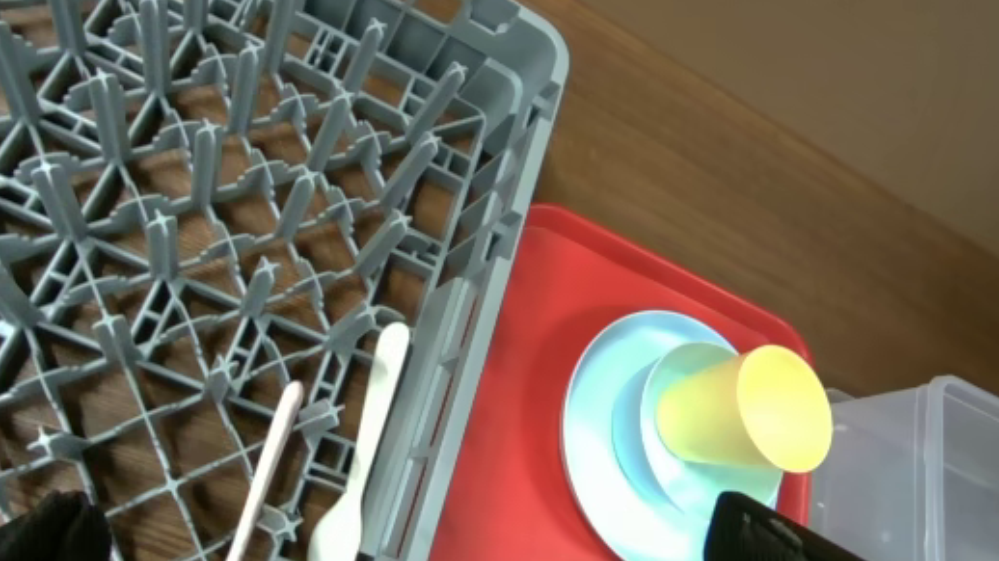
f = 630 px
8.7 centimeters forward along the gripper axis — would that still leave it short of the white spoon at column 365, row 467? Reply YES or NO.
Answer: YES
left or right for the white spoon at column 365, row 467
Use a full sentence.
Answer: The white spoon at column 365, row 467 is positioned to the gripper's left.
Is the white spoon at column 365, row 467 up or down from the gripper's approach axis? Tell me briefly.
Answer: Move down.
